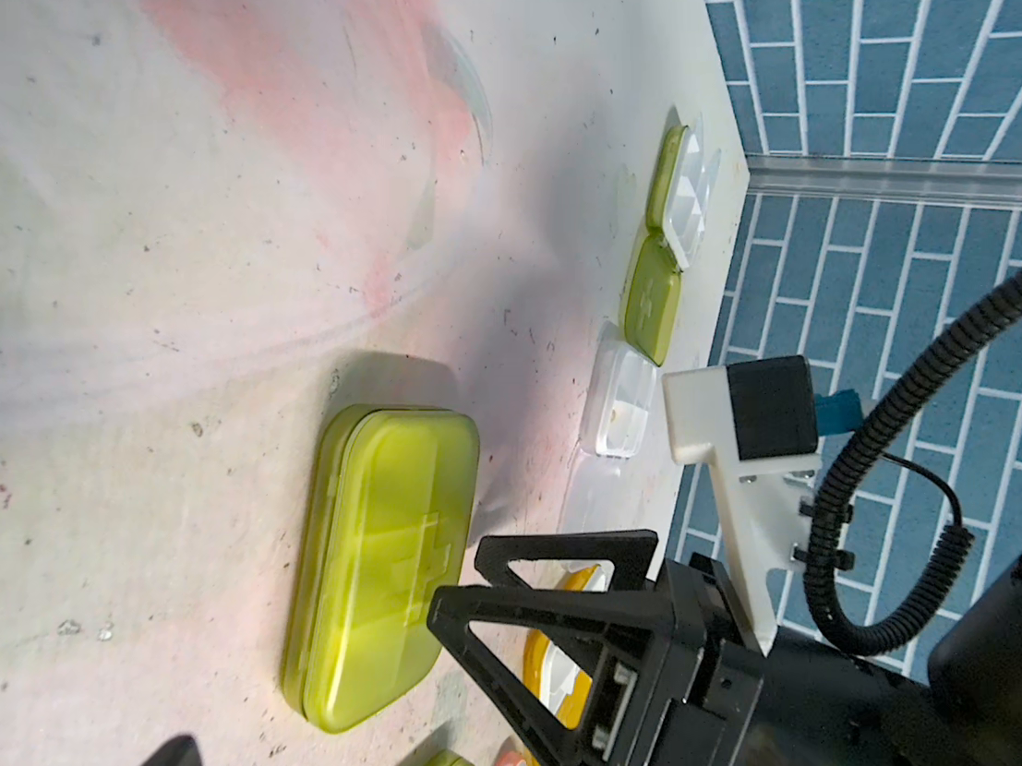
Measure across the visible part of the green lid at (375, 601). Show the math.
Physical size ≈ 10.1 cm
Opposite edges: (355, 725), (407, 408)
Apparent size = √((407 − 355)² + (725 − 408)²) = 321 px
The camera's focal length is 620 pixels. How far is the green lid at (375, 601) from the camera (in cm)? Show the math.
Depth = focal length × physical size ÷ apparent size = 620 × 10.1 ÷ 321 = 19.5 cm
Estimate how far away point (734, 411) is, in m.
0.182
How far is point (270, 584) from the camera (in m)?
0.185
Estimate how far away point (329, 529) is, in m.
0.188
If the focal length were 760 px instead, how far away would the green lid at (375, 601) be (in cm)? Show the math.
Depth = focal length × physical size ÷ apparent size = 760 × 10.1 ÷ 321 = 23.9 cm
